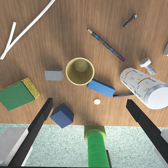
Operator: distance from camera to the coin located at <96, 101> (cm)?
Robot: 32.4 cm
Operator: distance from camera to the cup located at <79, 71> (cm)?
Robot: 28.0 cm
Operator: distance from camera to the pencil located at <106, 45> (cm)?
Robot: 24.7 cm
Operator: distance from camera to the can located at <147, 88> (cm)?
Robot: 16.8 cm
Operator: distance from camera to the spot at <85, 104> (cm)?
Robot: 33.2 cm
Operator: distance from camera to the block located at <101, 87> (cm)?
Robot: 28.2 cm
